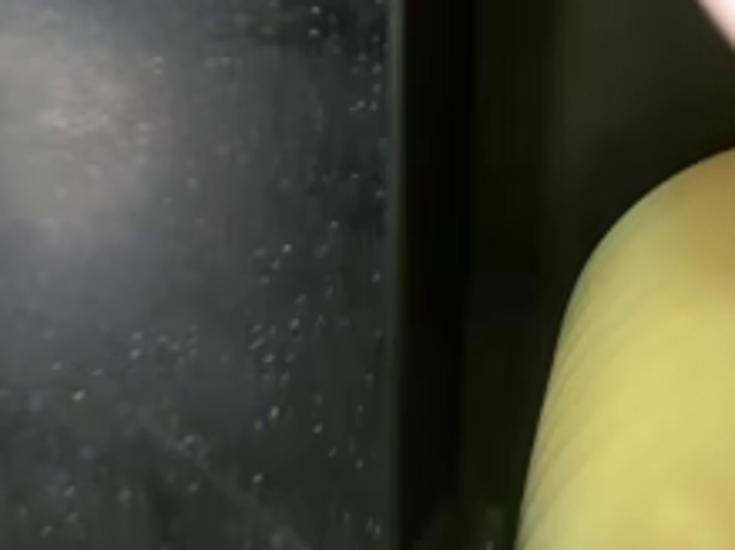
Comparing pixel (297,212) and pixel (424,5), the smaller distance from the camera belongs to pixel (424,5).
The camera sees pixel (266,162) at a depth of 15 centimeters.
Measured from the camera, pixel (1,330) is 16 centimeters away.
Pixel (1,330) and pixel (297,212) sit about 5 centimeters from each other.
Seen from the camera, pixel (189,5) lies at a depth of 14 centimeters.
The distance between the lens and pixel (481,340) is 15 centimeters.
